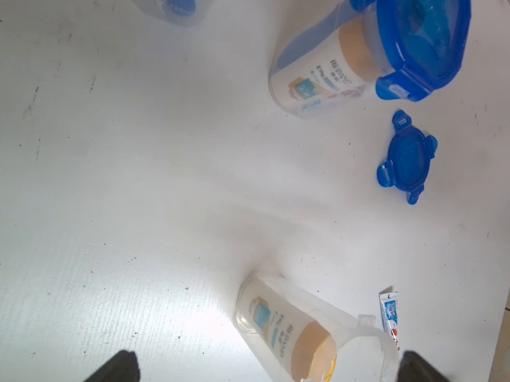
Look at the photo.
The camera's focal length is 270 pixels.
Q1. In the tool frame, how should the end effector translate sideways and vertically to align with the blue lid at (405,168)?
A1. Right by 19.5 cm; down by 2.6 cm

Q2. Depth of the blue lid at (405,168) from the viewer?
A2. 37.5 cm

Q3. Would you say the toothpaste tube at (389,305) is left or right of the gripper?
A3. Right

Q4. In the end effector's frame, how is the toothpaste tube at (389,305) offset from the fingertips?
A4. Right by 18.1 cm; down by 20.3 cm; forward by 23.3 cm

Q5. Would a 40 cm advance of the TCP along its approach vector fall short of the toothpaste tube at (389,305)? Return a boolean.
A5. False

